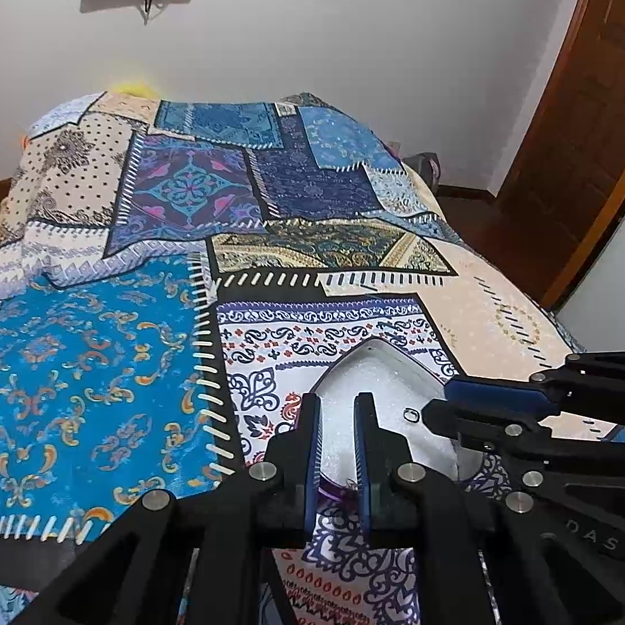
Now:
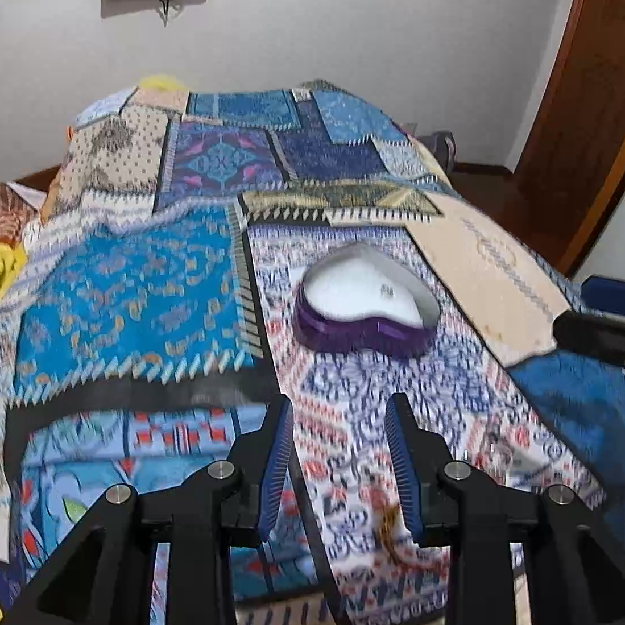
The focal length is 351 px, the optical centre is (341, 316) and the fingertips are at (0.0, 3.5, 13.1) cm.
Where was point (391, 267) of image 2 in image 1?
[411, 370]
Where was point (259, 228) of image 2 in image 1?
[233, 302]
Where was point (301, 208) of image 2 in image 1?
[287, 268]
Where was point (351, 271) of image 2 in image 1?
[363, 386]
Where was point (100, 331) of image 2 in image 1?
[29, 460]
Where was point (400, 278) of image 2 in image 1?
[426, 389]
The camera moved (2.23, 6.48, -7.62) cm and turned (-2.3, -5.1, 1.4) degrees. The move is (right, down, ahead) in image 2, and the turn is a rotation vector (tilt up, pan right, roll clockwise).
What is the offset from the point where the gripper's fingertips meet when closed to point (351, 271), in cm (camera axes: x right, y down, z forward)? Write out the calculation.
Same point in image 1: (363, 386)
Lens distortion: small
Corrected for the turn = (363, 386) rotated by (2.3, 5.1, -1.4) degrees = (396, 371)
Disparity in y = 371 - 271 = 100 px
Pixels from centre = 371 - 316 = 55 px
Depth = (focal length · move down - pixels from centre · move ahead) / disparity = (351 · 6.48 - 55 · (-7.62)) / 100 = (2274.48 - (-419.1)) / 100 = 2693.58 / 100 = 26.9 cm
Right of the camera = (x - centre x) · depth / focal length = (351 - 341) · 26.9 / 351 = 0.8 cm
Down from the camera = (y - centre y) · depth / focal length = (271 - 316) · 26.9 / 351 = -3.4 cm
Offset = (right, down, depth) - fingertips = (0.8, -3.4, 26.9) - (0.0, 3.5, 13.1) = (0.8, -6.9, 13.8) cm
Between the fingers? no
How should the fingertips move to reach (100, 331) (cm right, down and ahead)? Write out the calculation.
Same point in image 1: (29, 460)
Lens distortion: too large to triangulate
Depth by eye ≈ 21.0 cm
Right of the camera ≈ -17.4 cm
Down from the camera ≈ 1.1 cm
Offset = (right, down, depth) - fingertips = (-17.4, 1.1, 21.0) - (0.0, 3.5, 13.1) = (-17.4, -2.4, 7.9) cm
Between the fingers? no
